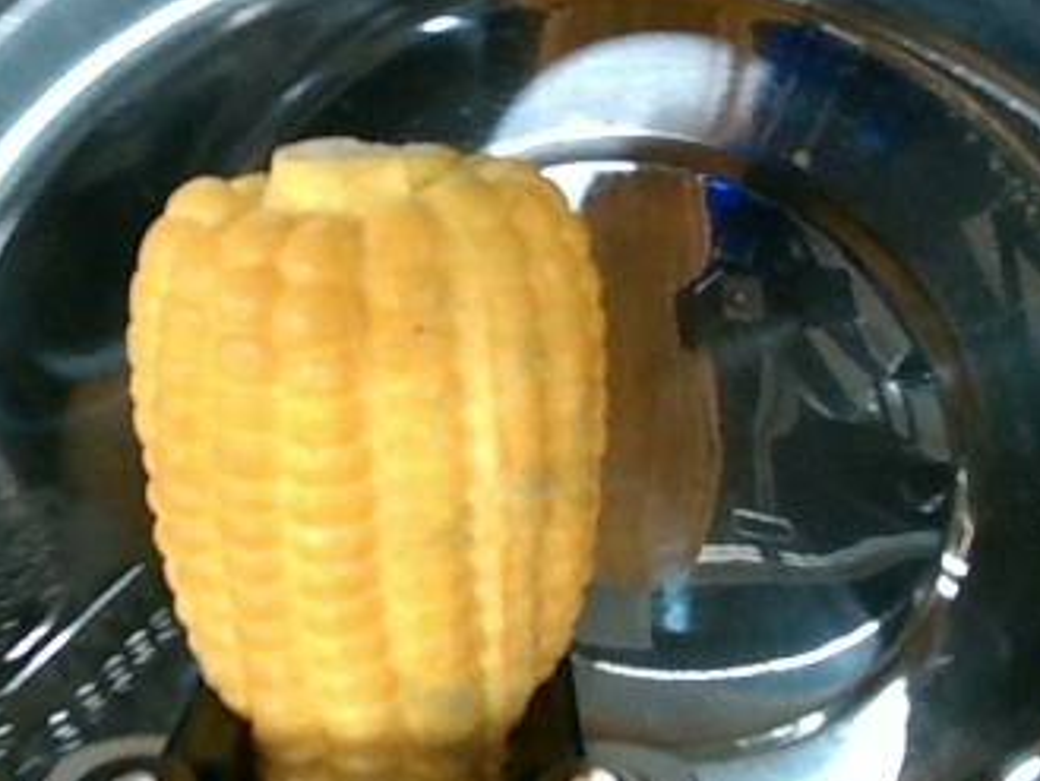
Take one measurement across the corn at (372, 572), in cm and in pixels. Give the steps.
Real size: about 4.3 cm
Opposite edges: (165, 572), (592, 572)
Apparent size = 592 - 165 = 427 px
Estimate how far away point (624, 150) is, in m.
0.231
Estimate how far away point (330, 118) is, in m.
0.209
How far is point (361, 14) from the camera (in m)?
0.185
